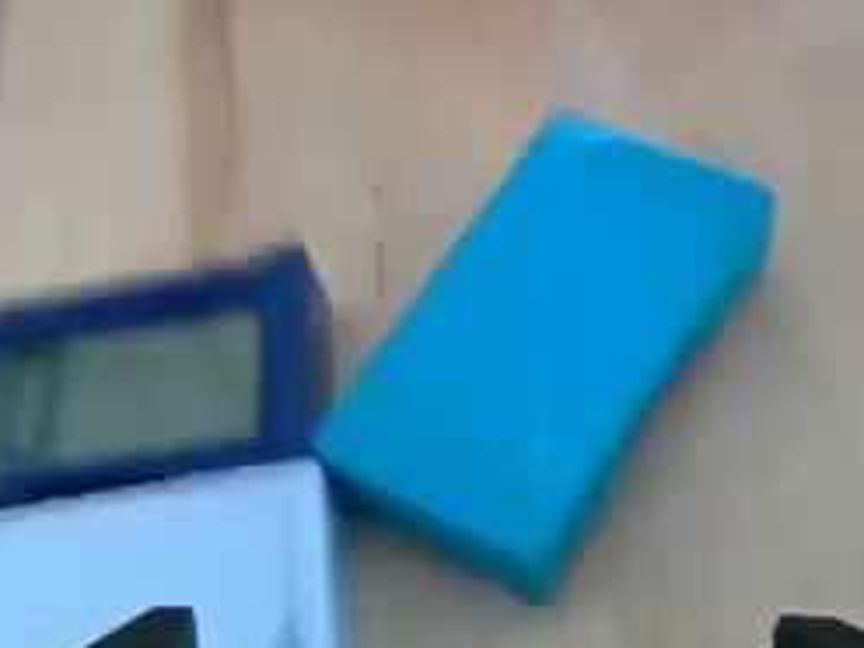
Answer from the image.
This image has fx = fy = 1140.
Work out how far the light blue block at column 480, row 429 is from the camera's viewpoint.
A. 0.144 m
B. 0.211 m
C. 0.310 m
A

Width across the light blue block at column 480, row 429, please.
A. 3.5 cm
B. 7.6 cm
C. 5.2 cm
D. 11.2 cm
A

